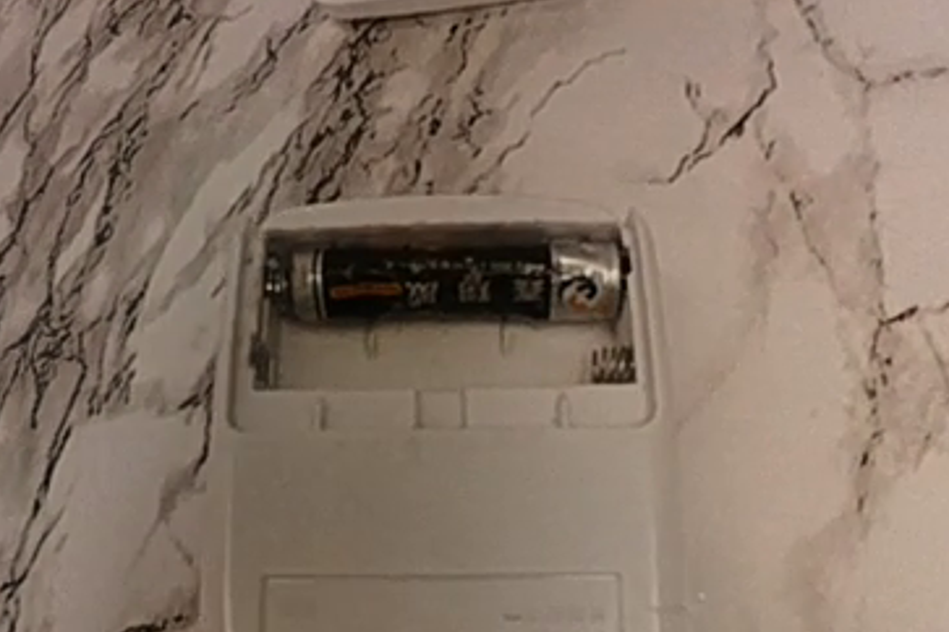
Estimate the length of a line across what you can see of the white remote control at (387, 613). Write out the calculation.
Actual size ≈ 5.1 cm
Endpoints: (205, 613), (686, 613)
Apparent size = 686 - 205 = 481 px
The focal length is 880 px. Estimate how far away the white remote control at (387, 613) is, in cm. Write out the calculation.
Depth = focal length · actual size / apparent size = 880 · 5.1 / 481 = 9.3 cm
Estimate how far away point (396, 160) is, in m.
0.14
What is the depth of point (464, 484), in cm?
9.4
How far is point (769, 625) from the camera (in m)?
0.10
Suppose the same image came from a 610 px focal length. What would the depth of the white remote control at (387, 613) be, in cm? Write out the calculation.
Depth = focal length · actual size / apparent size = 610 · 5.1 / 481 = 6.5 cm
